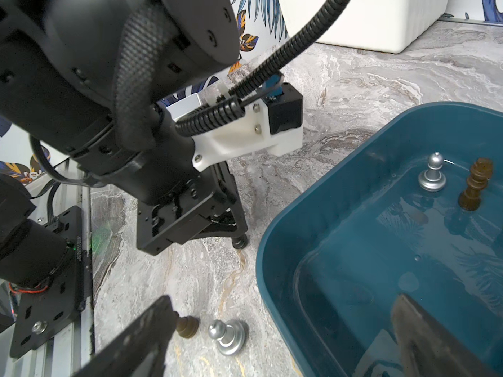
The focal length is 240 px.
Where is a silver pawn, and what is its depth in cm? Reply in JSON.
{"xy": [431, 178], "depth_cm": 24.6}
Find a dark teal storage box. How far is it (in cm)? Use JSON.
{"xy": [369, 238], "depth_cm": 23.6}
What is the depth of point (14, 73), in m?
0.09
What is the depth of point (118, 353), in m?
0.07
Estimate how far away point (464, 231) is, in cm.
21.7
